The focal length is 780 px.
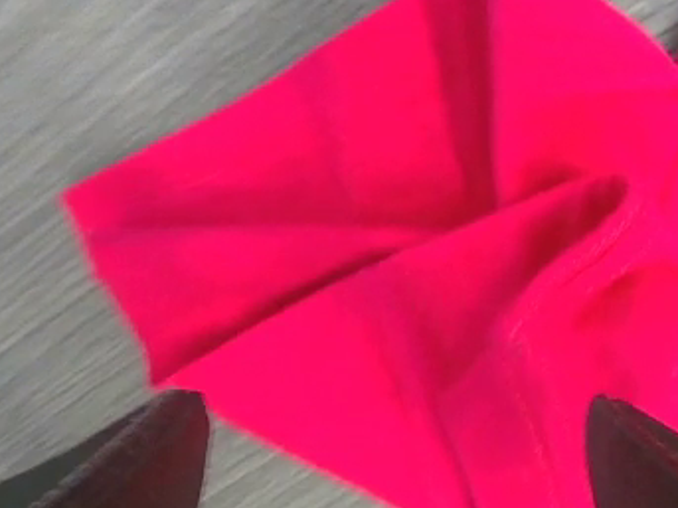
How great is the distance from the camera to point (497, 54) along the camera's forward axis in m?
0.173

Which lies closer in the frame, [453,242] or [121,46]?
[453,242]

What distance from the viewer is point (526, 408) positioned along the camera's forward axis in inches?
6.88

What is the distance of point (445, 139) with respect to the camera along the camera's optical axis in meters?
0.198

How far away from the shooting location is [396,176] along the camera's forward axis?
0.202 metres

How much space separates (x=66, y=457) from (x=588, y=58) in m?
0.133

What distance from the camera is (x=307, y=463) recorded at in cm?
20.5

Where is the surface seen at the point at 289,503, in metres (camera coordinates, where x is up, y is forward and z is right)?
(-0.071, 0.218, -0.014)

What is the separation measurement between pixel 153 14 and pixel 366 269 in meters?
0.088

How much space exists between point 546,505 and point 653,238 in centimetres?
6.7

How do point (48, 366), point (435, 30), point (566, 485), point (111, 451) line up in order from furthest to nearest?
point (48, 366)
point (435, 30)
point (566, 485)
point (111, 451)

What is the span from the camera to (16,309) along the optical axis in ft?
0.756

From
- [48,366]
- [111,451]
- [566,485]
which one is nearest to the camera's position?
[111,451]

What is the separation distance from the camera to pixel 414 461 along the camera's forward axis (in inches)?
7.64

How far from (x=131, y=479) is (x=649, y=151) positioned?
0.135 meters

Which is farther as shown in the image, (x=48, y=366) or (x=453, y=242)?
(x=48, y=366)

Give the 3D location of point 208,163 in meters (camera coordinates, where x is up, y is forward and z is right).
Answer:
(0.024, 0.212, -0.034)

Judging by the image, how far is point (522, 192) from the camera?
183 mm

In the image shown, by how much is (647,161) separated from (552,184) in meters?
0.023

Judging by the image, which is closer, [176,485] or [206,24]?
[176,485]

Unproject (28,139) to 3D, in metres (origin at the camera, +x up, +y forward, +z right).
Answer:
(0.031, 0.224, -0.085)

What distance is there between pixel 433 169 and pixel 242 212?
5.2 cm

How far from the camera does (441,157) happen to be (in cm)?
19.9
